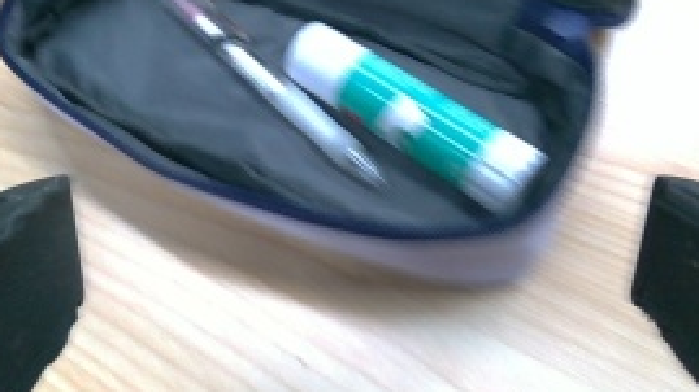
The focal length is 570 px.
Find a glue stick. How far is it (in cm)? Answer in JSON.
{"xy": [479, 157], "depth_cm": 18.2}
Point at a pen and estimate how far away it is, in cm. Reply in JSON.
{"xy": [284, 97], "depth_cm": 21.6}
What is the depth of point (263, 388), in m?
0.174
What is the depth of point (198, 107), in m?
0.223
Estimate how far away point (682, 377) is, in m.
0.170
